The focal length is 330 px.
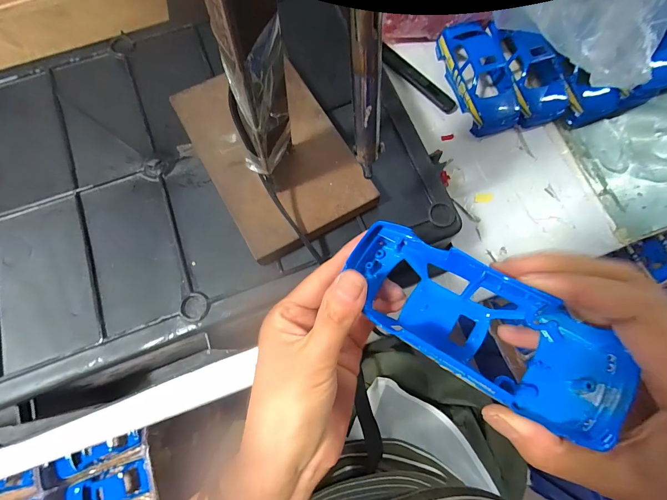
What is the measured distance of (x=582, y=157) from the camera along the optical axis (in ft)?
1.189

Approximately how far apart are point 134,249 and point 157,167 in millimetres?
68

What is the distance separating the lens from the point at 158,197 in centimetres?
25.6

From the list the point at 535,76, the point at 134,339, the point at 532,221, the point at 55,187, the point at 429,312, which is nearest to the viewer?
the point at 429,312

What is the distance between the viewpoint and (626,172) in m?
0.359

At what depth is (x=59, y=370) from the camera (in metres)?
0.220

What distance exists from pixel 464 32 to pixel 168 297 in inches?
16.05

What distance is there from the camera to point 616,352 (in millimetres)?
137

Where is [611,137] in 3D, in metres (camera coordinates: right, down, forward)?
(0.308, -0.125, 0.364)

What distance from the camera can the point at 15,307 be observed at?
0.233m

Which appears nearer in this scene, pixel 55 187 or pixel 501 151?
pixel 55 187

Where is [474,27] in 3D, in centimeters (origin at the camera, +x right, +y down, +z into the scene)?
(15.7, -24.9, 36.7)

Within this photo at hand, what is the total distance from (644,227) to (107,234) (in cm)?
50.2

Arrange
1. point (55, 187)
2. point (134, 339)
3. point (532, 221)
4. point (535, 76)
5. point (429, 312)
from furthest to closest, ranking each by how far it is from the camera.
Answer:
1. point (535, 76)
2. point (532, 221)
3. point (55, 187)
4. point (134, 339)
5. point (429, 312)

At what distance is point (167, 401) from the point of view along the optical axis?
312 mm

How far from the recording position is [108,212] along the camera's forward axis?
0.831 feet

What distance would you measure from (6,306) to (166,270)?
0.113 metres

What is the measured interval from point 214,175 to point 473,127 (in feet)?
0.927

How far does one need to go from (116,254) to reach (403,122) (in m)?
0.245

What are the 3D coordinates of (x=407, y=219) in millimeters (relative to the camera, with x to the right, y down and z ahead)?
(57, -23, 252)

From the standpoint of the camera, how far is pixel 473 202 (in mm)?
350

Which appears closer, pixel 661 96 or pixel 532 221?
pixel 532 221

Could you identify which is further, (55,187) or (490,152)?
(490,152)
